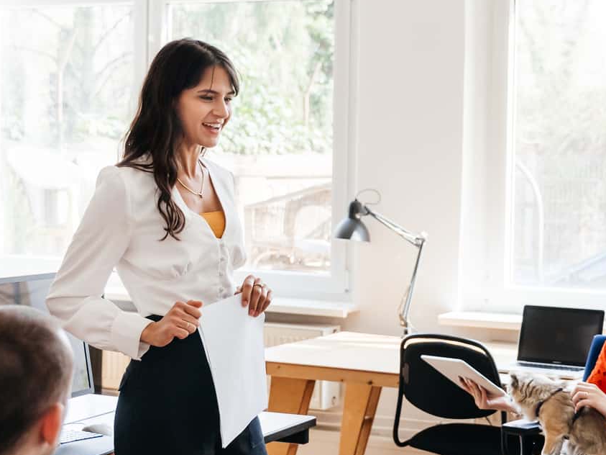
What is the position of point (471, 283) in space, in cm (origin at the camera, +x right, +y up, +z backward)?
(73, -24, -516)

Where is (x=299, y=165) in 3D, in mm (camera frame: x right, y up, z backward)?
(-14, 283, -5580)

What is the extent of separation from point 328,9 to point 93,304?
3389 mm

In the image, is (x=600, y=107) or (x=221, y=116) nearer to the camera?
(x=221, y=116)

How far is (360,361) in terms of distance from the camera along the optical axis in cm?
451

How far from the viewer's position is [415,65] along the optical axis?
5080 mm

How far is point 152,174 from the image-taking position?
242cm

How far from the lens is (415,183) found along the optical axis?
5.09 meters

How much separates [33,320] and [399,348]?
10.6 ft

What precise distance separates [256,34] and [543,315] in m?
2.11

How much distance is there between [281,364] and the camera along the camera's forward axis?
14.8ft

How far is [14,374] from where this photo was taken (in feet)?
4.49

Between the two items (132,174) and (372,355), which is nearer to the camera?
(132,174)

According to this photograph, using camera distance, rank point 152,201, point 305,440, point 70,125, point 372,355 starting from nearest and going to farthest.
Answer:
point 152,201 → point 305,440 → point 372,355 → point 70,125

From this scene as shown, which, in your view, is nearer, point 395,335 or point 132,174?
point 132,174

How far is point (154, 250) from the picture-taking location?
7.89ft

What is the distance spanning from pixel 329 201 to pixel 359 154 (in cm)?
36

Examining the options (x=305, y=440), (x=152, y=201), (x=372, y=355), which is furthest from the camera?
(x=372, y=355)

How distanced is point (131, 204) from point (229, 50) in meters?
3.54

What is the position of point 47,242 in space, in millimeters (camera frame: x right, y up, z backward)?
(-1304, -78, -6251)

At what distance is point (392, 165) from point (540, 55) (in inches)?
30.8

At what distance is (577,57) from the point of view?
16.4ft

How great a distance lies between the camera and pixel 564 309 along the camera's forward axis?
14.2ft
